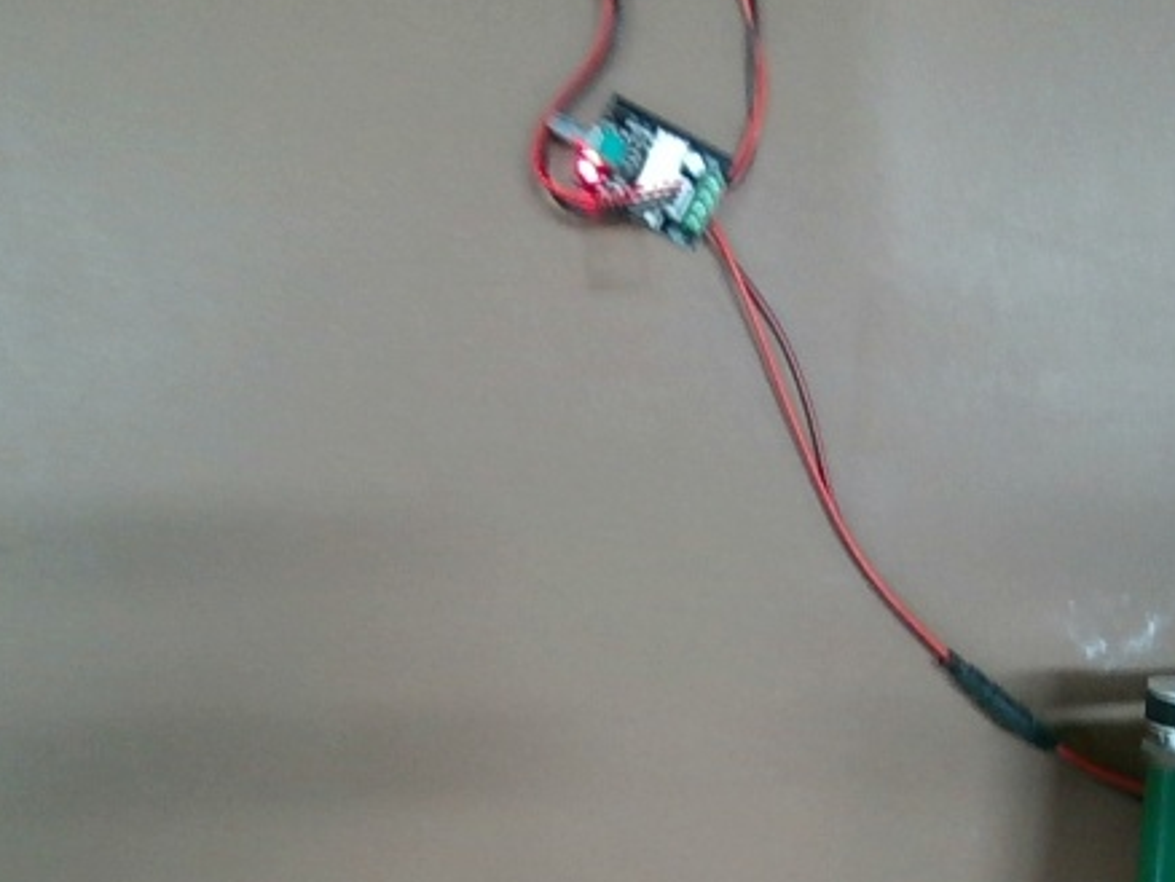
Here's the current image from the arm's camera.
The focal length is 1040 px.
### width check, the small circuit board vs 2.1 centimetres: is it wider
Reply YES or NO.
YES

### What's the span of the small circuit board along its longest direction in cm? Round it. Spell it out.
five centimetres

